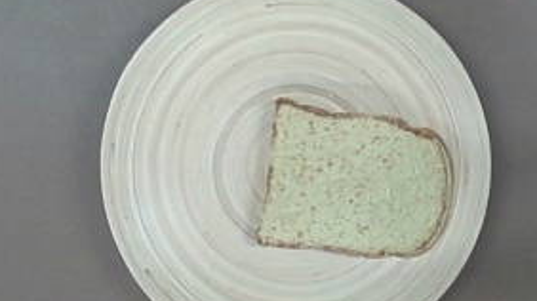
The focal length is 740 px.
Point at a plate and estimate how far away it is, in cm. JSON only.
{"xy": [334, 44], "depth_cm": 56.6}
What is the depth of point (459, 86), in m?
0.56
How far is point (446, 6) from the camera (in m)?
0.59
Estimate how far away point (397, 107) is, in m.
0.57
